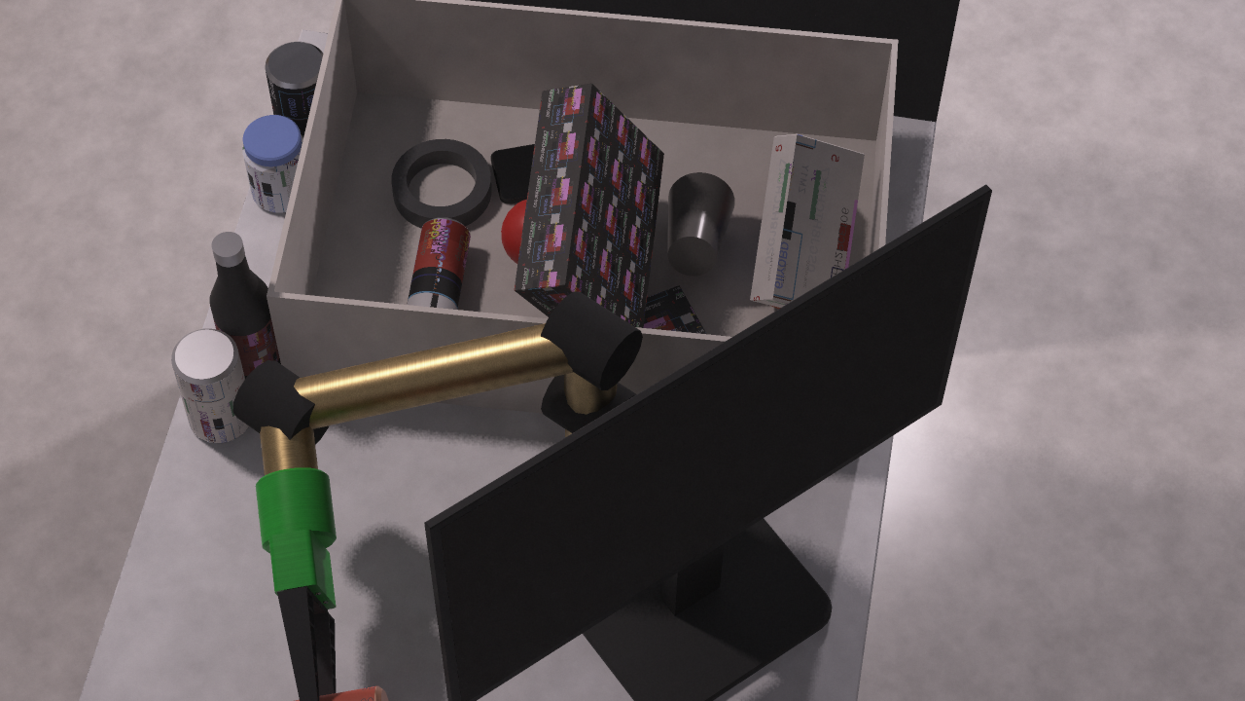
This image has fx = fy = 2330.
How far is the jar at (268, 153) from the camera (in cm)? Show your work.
Physical size ≈ 10.3 cm
Edges: (257, 204), (278, 115)
Apparent size = sqrt((278 - 257)^2 + (204 - 115)^2) = 91 px
Depth = focal length * physical size / apparent size = 2330 * 10.3 / 91 = 263.7 cm
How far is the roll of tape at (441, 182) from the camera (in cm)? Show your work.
Physical size ≈ 10.7 cm
Edges: (392, 185), (490, 181)
Apparent size = sqrt((490 - 392)^2 + (185 - 181)^2) = 98 px
Depth = focal length * physical size / apparent size = 2330 * 10.7 / 98 = 254.4 cm
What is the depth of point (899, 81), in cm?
294.7
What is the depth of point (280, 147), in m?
2.476
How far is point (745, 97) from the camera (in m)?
2.569
